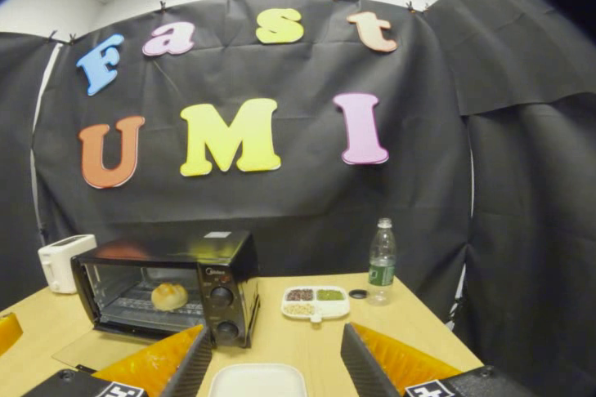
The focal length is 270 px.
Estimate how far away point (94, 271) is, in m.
0.447
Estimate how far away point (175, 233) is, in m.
0.934
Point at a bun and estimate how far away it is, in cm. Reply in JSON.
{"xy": [168, 294], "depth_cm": 49.3}
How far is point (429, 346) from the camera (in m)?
0.372
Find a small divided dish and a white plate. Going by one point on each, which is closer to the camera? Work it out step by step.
Small divided dish: at (313, 302), depth: about 59.5 cm
White plate: at (258, 394), depth: about 31.5 cm
Depths: 31.5 < 59.5
Answer: white plate
